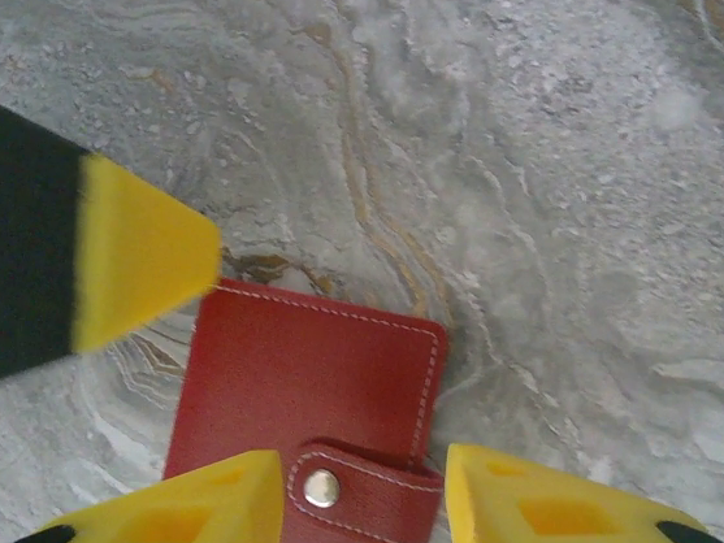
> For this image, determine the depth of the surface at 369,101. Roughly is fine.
167 millimetres from the camera.
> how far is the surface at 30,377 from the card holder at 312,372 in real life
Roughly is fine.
Somewhere around 116 millimetres.
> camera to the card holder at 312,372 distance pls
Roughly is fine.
I'd estimate 148 millimetres.
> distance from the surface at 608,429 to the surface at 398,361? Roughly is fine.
62 millimetres
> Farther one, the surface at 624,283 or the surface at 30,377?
The surface at 30,377 is the more distant one.
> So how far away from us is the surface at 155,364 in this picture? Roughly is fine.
Estimated at 175 millimetres.
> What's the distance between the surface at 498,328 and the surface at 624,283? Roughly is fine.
That's roughly 37 millimetres.
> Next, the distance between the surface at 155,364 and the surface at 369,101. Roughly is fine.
About 115 millimetres, straight-line.
